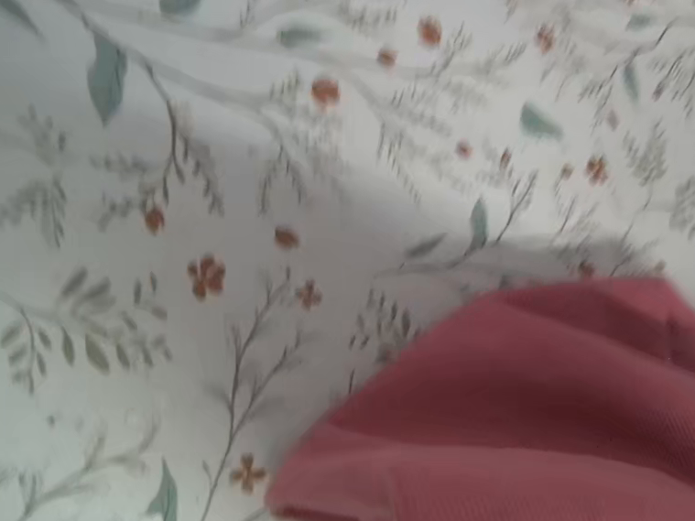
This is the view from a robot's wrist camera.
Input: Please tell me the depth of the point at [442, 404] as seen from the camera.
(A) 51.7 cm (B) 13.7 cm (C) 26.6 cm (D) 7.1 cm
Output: (C) 26.6 cm
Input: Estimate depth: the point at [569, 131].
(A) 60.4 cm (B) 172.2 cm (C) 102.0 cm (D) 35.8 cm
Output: (D) 35.8 cm
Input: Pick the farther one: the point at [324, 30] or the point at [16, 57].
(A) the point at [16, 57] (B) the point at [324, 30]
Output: (B) the point at [324, 30]
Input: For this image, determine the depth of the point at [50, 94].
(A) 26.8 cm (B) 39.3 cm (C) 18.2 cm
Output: (A) 26.8 cm
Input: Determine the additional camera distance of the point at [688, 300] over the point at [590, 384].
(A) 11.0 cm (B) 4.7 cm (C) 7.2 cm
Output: (A) 11.0 cm
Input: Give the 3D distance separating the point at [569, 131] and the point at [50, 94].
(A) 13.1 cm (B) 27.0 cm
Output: (B) 27.0 cm
